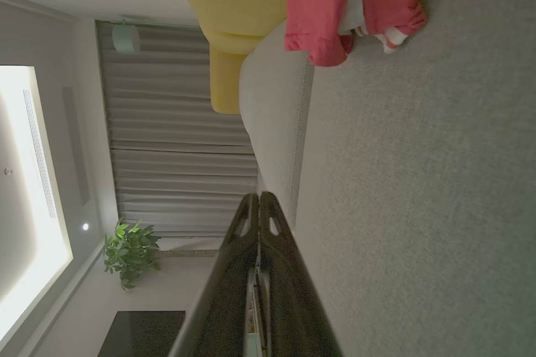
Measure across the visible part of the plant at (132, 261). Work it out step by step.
Actual size ≈ 72.1 cm
Opposite edges: (132, 227), (132, 287)
Apparent size = 287 − 227 = 60 px
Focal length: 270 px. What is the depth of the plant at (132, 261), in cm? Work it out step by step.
Depth = focal length × actual size / apparent size = 270 × 72.1 / 60 = 324.4 cm
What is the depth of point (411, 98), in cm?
16.3
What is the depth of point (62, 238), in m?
3.058
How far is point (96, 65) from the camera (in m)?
3.218
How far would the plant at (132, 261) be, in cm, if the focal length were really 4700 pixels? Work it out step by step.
Depth = focal length × actual size / apparent size = 4700 × 72.1 / 60 = 5647.8 cm
